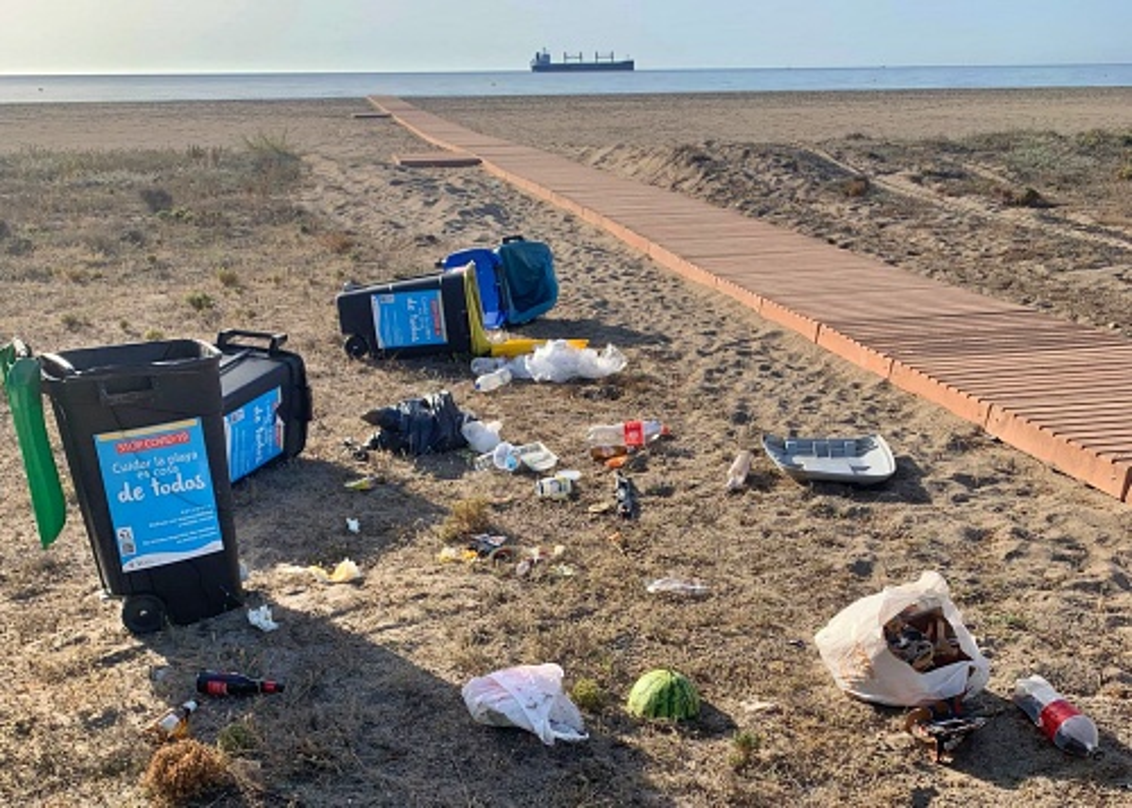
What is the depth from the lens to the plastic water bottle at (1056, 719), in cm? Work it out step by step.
Edges: (1015, 682), (1096, 751)
True size parallel to the image plane ≈ 33.0 cm
Size in pixels = sqrt((1096 - 1015)^2 + (751 - 682)^2) = 106 px
Focal length ≈ 1010 px
Distance = focal length * true size / size in pixels = 1010 * 33.0 / 106 = 314.4 cm
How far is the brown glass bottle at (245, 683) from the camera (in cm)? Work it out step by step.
Edges: (195, 683), (283, 689)
True size parallel to the image plane ≈ 29.0 cm
Size in pixels = sqrt((283 - 195)^2 + (689 - 683)^2) = 88 px
Distance = focal length * true size / size in pixels = 1010 * 29.0 / 88 = 332.8 cm
